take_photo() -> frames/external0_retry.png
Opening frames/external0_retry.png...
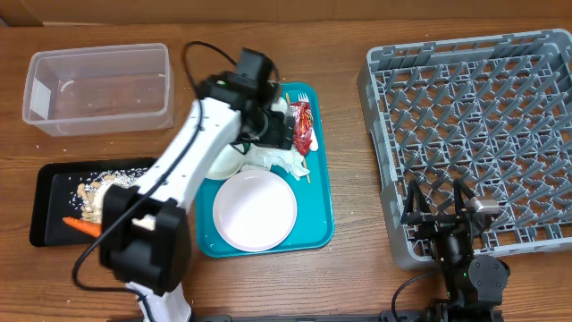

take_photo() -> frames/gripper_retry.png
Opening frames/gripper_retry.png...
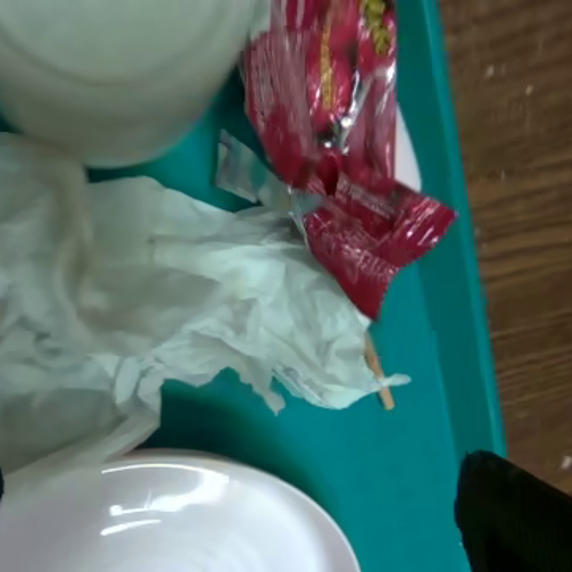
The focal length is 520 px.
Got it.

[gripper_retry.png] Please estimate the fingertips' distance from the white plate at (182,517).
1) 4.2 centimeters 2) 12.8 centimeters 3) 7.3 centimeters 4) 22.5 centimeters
2
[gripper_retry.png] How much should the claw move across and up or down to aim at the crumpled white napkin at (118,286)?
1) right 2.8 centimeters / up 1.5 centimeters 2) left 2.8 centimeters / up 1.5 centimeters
2
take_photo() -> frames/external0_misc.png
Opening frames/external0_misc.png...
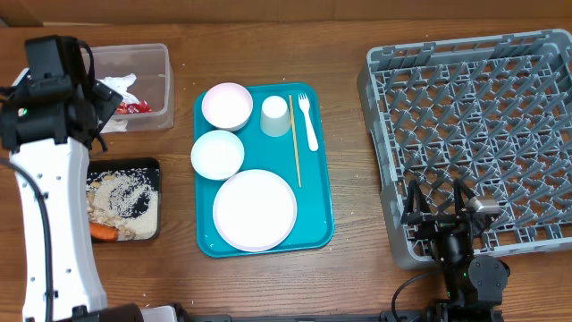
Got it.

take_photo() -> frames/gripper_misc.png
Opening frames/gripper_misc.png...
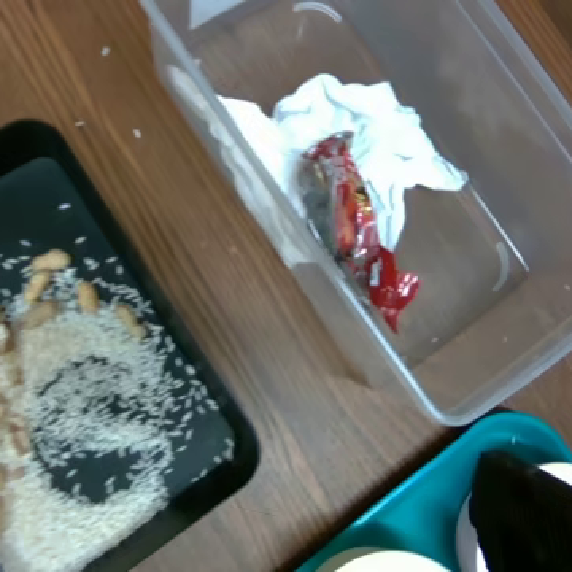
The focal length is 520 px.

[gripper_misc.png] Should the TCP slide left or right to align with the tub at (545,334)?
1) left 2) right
2
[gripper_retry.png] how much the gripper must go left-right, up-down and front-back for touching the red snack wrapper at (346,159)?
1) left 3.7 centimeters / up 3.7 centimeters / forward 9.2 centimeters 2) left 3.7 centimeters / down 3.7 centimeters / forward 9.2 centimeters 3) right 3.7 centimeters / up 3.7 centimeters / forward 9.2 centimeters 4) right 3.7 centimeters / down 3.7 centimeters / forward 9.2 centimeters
3
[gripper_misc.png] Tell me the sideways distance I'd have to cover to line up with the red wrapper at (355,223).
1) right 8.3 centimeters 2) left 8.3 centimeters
1
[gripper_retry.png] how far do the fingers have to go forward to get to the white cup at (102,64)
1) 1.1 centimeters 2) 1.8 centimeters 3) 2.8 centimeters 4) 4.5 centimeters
3
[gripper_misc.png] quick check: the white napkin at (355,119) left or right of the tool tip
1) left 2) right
2
